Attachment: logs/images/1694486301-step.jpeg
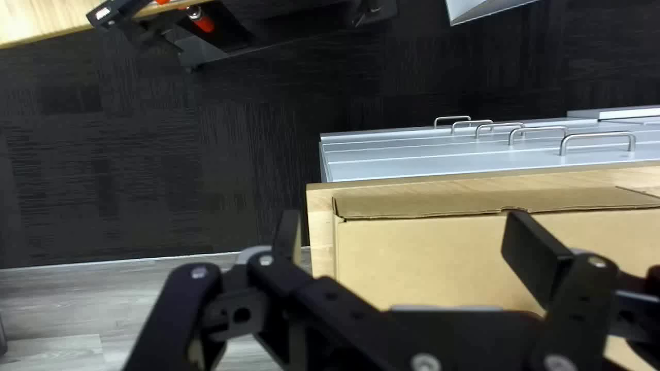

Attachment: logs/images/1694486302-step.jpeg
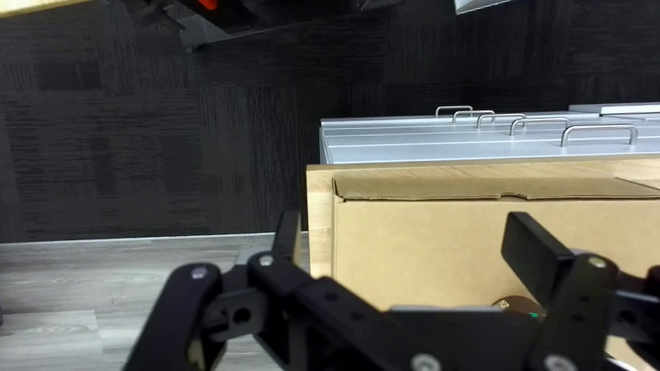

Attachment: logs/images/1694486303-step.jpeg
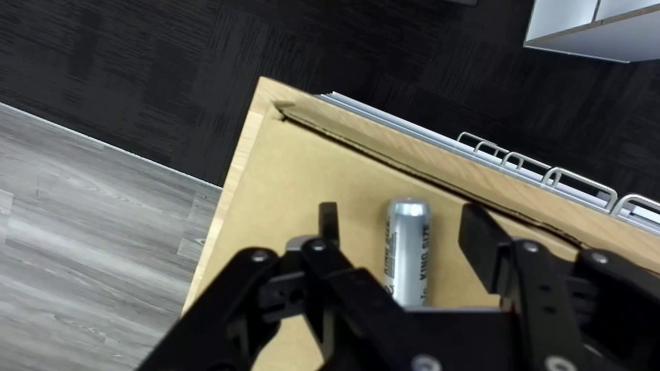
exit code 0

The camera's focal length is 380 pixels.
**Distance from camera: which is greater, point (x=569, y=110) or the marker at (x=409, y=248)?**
Point (x=569, y=110)

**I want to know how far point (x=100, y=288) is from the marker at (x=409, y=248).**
1387 millimeters

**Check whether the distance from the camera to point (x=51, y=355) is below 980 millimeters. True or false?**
False

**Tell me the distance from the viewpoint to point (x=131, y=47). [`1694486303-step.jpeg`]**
1076 millimeters

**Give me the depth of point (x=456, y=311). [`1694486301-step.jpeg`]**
97 millimeters

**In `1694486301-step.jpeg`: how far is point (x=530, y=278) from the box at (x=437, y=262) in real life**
205 millimeters

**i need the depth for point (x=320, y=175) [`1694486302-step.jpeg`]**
403 millimeters

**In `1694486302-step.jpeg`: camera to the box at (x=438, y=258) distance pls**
344 millimeters

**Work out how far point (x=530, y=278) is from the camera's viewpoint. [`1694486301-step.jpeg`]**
139 millimeters

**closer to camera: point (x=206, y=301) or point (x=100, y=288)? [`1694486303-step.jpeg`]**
Point (x=206, y=301)

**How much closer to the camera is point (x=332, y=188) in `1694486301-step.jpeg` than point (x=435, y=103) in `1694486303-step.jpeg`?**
683 millimeters

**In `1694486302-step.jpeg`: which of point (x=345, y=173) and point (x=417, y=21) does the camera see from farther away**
Point (x=417, y=21)

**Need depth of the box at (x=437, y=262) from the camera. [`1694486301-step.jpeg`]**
340 millimeters

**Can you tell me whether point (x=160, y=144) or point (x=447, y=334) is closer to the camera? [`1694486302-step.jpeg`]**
Point (x=447, y=334)

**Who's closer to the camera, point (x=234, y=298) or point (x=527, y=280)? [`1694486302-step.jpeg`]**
Point (x=234, y=298)

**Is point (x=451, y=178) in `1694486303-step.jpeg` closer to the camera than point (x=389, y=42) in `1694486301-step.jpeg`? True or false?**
True

